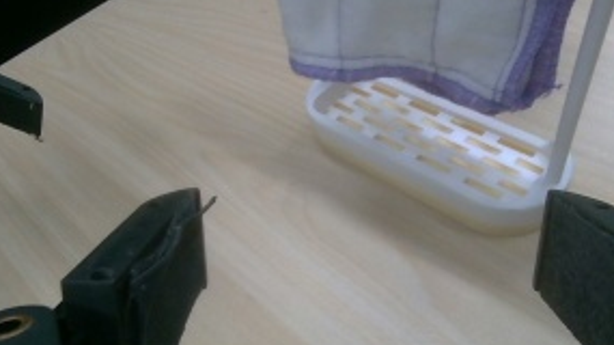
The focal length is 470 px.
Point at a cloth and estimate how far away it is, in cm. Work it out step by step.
Location: (429, 5)
Edges: (283, 19), (565, 19)
Size in the image = 565 − 283 = 282 px
Physical size ≈ 11.8 cm
Distance = focal length × physical size / size in the image = 470 × 11.8 / 282 = 19.7 cm
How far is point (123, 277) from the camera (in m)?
0.066
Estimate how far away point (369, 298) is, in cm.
23.6
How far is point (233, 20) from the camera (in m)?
0.430
